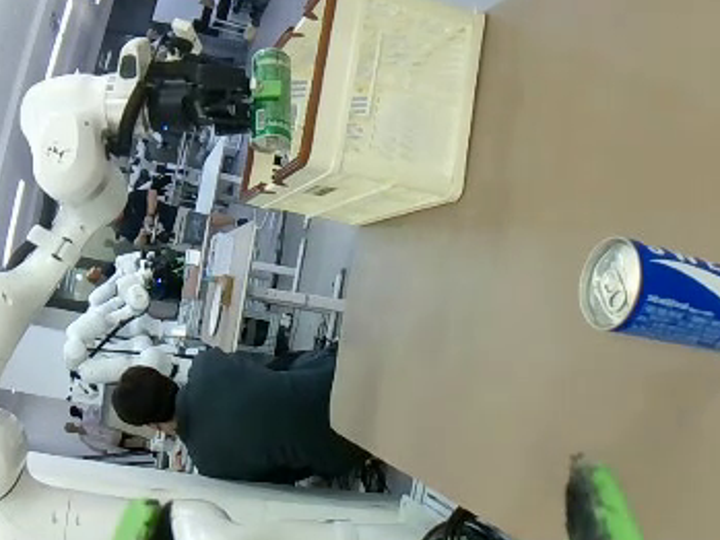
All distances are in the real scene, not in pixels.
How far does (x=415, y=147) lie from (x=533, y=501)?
0.44 meters

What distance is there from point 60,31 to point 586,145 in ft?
15.82

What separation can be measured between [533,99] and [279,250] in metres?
3.93

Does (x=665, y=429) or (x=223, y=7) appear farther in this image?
(x=223, y=7)

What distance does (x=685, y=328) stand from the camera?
1.290 feet

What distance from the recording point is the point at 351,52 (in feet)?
2.75

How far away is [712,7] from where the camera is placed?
518 mm

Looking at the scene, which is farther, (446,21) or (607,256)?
(446,21)

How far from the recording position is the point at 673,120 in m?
0.55

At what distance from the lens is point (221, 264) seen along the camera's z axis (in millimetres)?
3272

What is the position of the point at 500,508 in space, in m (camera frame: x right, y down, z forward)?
(0.135, 0.230, 0.685)

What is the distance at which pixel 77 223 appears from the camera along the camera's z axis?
3.181 feet

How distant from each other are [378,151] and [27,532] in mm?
674

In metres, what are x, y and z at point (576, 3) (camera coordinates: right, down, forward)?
(0.221, -0.277, 0.712)

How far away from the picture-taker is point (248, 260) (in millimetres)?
2991

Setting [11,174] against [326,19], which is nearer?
[326,19]

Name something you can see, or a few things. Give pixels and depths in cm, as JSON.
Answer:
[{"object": "blue can", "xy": [688, 297], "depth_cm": 38.2}]

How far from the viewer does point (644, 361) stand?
538 millimetres
